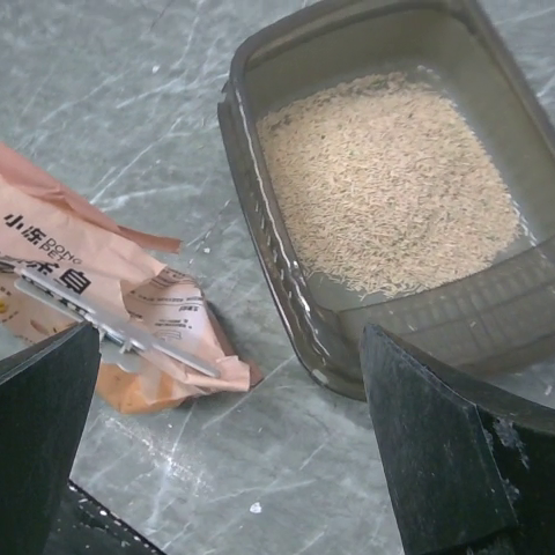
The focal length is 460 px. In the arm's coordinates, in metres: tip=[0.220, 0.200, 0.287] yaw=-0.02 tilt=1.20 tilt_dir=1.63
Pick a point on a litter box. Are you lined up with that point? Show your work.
Litter box: pixel (502, 318)
Going straight down, the gripper lands at: (304, 390)
Offset right in the picture: about 0.149 m
Offset up in the picture: about 0.042 m
Picture right, in the arm's axes = (cos(yaw), sin(yaw)) = (cos(-0.02), sin(-0.02)) = (1.000, -0.020)
Picture up, in the arm's axes = (-sin(yaw), cos(yaw)) = (0.020, 1.000)
Move = offset right * picture right + offset up * picture up = 0.149 * (1.000, -0.020) + 0.042 * (0.020, 1.000) = (0.150, 0.039) m
Target = tip + move = (0.220, 0.200) + (0.150, 0.039) = (0.370, 0.239) m
Length of the move = sqrt(0.150^2 + 0.039^2) = 0.155 m
Lined up (within 0.02 m)? 0.155 >= 0.02, so no
